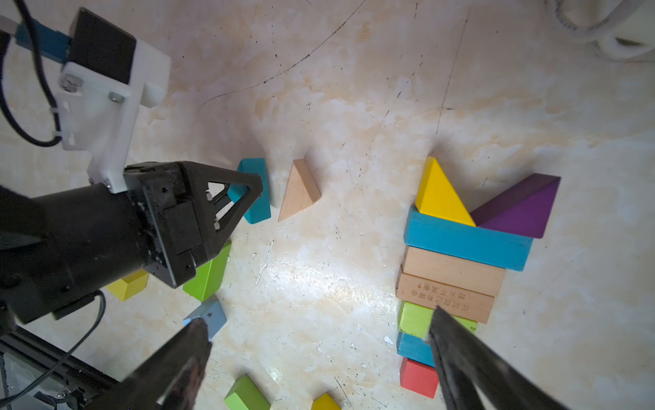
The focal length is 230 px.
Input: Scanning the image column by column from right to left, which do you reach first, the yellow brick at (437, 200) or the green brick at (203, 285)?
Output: the yellow brick
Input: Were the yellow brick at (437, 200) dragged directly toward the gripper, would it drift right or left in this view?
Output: left
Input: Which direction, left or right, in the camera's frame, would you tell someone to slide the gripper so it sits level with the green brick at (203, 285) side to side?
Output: left
